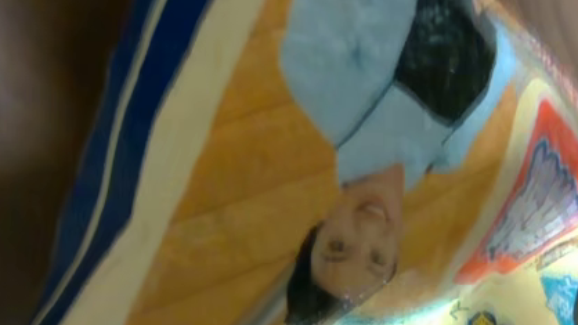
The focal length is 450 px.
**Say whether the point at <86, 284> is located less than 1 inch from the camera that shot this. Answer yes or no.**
No.

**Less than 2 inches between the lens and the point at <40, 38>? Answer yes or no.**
No.

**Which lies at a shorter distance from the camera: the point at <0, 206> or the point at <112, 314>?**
The point at <112, 314>.

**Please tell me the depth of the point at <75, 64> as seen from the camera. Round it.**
3 inches.

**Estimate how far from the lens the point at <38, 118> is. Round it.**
3 inches.

